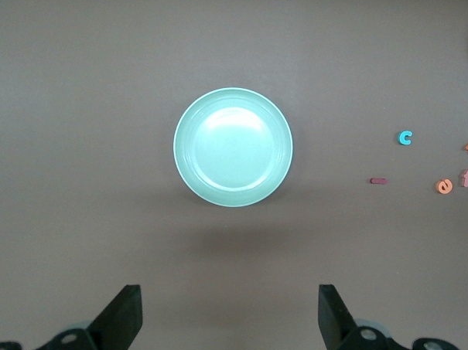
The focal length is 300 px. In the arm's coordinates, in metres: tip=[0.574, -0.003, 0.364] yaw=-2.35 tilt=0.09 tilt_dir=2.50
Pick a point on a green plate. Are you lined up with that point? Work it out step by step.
Green plate: pixel (233, 140)
Spot straight below the gripper: (241, 177)
Error right in the picture ≈ -0.013 m
Error up in the picture ≈ 0.064 m
Picture right, in the arm's axes = (cos(yaw), sin(yaw)) = (cos(-2.35), sin(-2.35)) = (-0.703, -0.711)
Picture up, in the arm's axes = (-sin(yaw), cos(yaw)) = (0.711, -0.703)
Move = error right × picture right + error up × picture up = -0.013 × (-0.703, -0.711) + 0.064 × (0.711, -0.703) = (0.055, -0.036) m
Goal = tip + move = (0.574, -0.003) + (0.055, -0.036) = (0.629, -0.039) m
Distance to move = √(0.055² + (-0.036)²) = 0.066 m
Lined up (within 0.02 m)? 0.066 ≥ 0.02, so no
